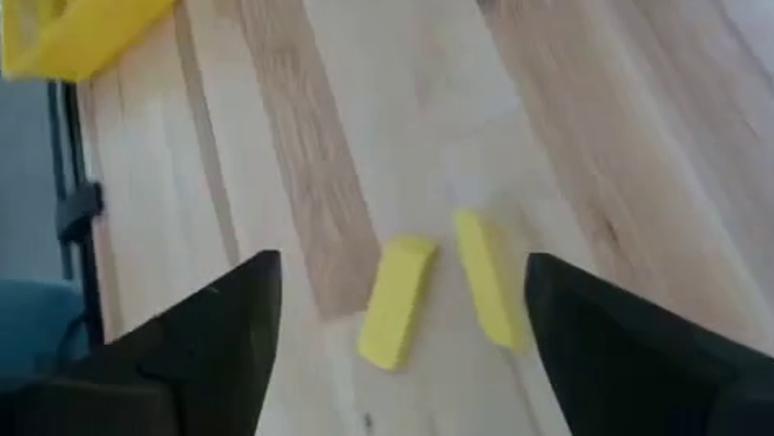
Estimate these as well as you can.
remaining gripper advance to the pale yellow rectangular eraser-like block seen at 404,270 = 0.11m
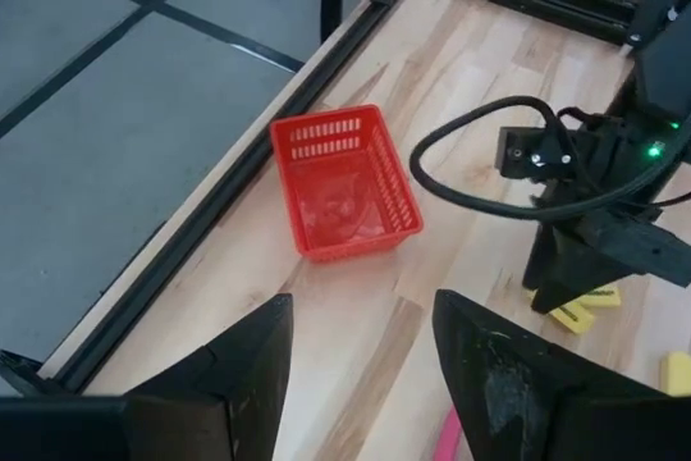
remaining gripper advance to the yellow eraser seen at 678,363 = 0.21m
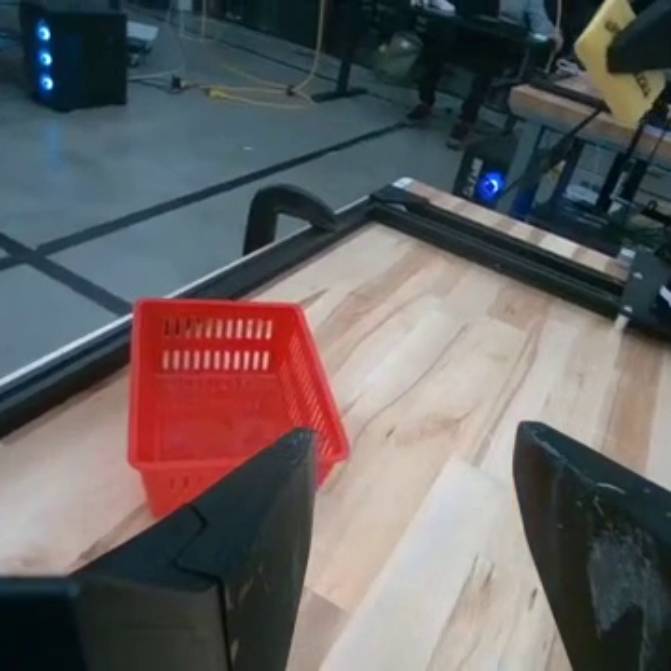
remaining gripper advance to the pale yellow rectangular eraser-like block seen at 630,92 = 0.17m
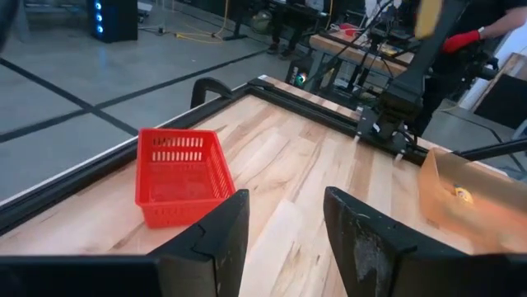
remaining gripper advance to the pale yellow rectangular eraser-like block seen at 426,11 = 0.12m
